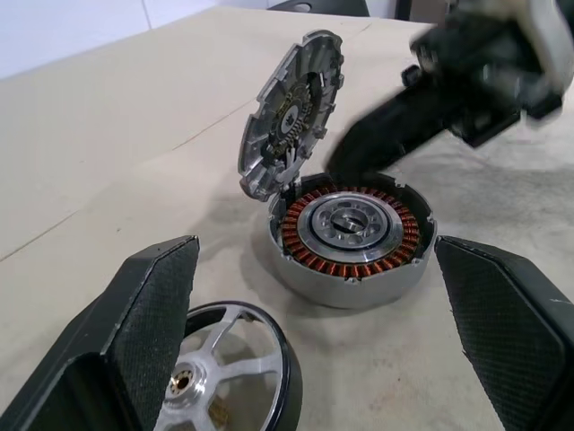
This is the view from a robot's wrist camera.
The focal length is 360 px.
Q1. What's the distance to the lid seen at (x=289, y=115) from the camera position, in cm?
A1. Roughly 17.3 cm from the viewpoint.

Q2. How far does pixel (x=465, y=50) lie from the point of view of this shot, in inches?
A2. Close to 6.1 in.

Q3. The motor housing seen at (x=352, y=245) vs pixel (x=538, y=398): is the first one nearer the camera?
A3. no

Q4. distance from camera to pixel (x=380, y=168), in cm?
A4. Approximately 18.7 cm.

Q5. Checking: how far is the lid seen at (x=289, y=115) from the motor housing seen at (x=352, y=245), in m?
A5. Roughly 0.073 m in a straight line.

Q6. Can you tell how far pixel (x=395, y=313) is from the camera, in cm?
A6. 16.8 cm or so.

